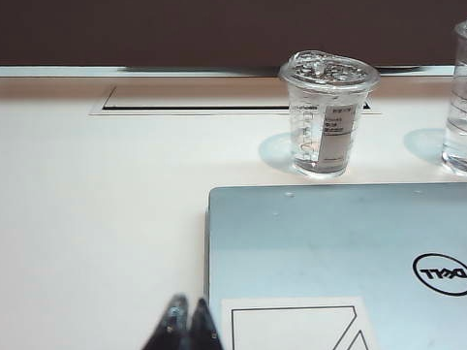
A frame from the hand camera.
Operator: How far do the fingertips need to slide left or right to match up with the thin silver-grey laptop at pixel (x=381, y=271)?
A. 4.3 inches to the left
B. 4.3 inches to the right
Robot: B.
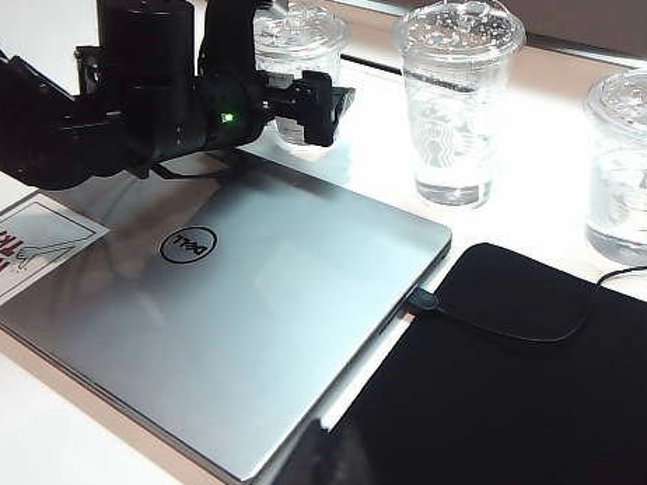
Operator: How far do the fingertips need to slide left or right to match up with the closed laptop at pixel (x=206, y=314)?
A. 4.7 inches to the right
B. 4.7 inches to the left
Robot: B.
